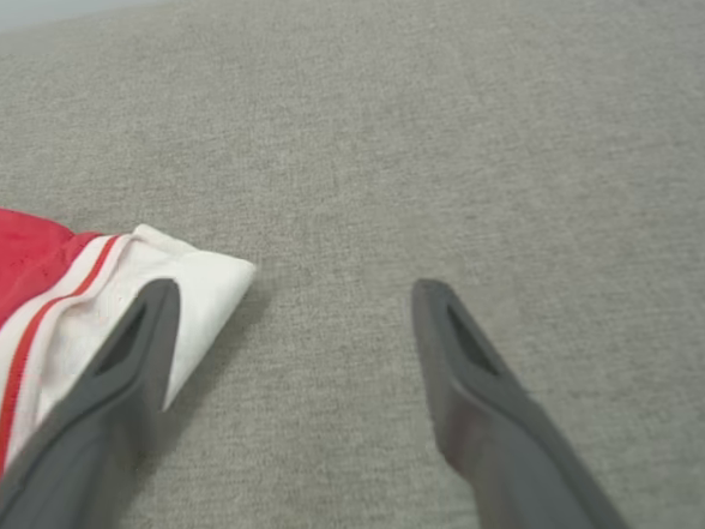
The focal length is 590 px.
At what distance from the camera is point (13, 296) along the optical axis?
0.612 feet

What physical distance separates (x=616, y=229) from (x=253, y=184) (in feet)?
0.43

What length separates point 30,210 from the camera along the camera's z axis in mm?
236

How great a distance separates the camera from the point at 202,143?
0.830 ft

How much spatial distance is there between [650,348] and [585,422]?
0.103 ft

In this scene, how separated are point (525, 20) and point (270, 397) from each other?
228mm

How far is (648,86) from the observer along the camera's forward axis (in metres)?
0.25

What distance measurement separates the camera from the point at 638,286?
0.19m

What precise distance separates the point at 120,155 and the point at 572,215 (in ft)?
0.61

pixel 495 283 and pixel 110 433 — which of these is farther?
pixel 495 283

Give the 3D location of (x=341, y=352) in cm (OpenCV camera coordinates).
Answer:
(-0.4, 2.7, 18.2)

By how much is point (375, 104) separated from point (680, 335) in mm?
148

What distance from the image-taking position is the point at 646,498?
153 mm

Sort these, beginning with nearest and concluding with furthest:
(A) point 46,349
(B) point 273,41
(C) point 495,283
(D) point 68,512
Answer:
(D) point 68,512, (A) point 46,349, (C) point 495,283, (B) point 273,41

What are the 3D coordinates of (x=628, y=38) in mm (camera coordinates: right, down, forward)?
(125, -103, 278)

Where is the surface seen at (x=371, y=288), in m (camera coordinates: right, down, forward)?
(0.006, 0.008, 0.196)

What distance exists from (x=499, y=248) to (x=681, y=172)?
0.245 feet

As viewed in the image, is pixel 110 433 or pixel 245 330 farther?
pixel 245 330

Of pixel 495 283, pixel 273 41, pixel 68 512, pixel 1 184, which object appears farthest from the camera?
pixel 273 41

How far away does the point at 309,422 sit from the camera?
16.9cm

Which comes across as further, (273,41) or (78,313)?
(273,41)

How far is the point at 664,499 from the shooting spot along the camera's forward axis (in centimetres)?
15.3

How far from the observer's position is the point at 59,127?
27.5 cm
